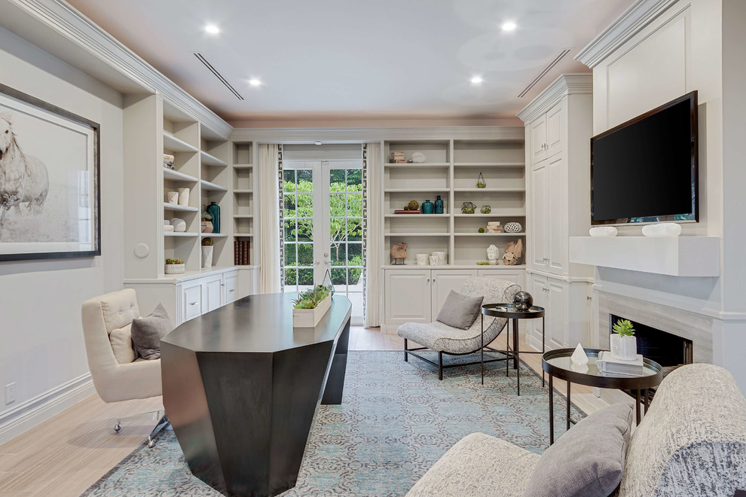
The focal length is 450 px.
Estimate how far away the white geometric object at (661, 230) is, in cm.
247.5
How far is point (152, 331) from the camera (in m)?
2.713
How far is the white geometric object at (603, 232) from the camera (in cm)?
308.0
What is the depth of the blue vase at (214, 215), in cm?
568.8
